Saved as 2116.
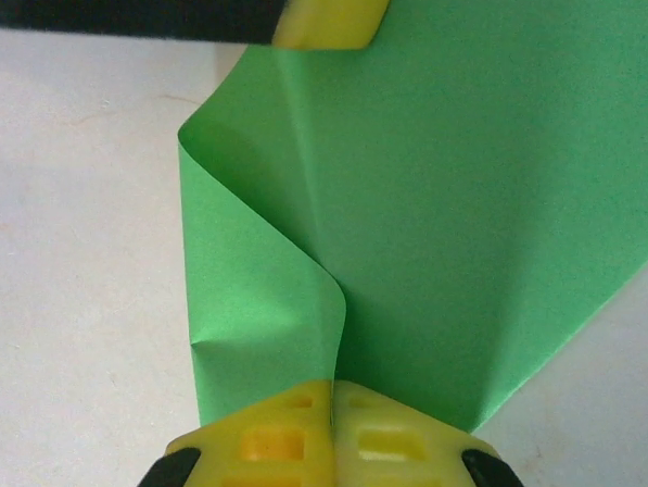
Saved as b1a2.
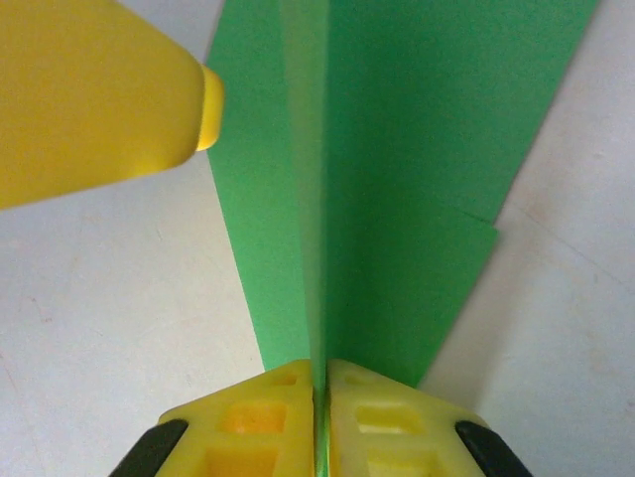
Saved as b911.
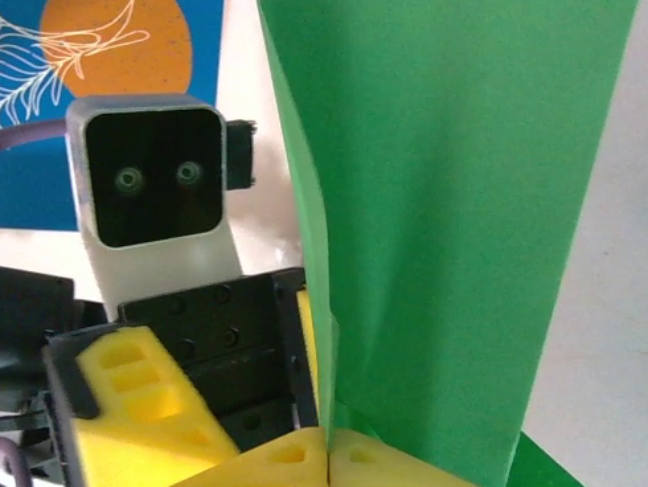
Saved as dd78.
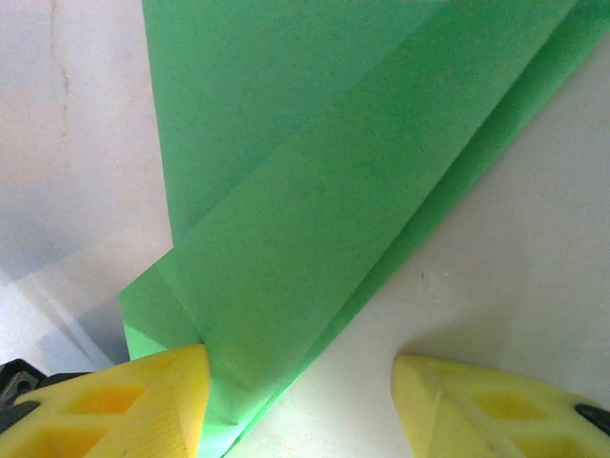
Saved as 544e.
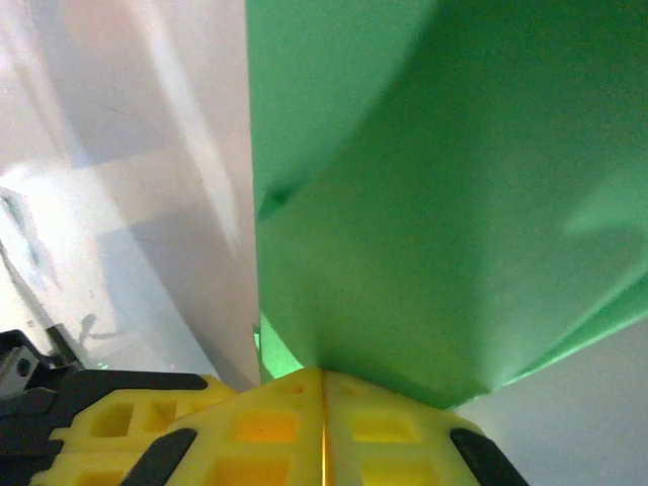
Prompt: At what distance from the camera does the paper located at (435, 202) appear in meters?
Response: 0.056

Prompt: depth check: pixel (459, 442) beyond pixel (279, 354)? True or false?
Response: False

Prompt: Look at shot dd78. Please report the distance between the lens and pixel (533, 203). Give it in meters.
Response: 0.060

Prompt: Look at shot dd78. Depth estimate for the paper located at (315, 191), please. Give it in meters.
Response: 0.078

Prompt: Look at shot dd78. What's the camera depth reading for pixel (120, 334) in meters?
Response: 0.165

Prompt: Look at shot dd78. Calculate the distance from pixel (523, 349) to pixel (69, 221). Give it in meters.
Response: 0.155

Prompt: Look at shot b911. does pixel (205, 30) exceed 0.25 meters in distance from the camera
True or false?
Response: True

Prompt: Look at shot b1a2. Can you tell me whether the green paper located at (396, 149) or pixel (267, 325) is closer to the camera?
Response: green paper located at (396, 149)

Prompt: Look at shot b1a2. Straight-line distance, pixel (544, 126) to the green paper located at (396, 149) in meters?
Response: 0.029

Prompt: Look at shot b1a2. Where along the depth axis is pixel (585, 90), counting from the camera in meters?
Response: 0.071

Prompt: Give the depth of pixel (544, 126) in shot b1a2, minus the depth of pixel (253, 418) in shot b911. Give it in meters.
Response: -0.100

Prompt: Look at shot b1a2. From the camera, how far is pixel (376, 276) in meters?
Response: 0.092

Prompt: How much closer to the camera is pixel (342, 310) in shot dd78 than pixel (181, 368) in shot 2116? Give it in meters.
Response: 0.032

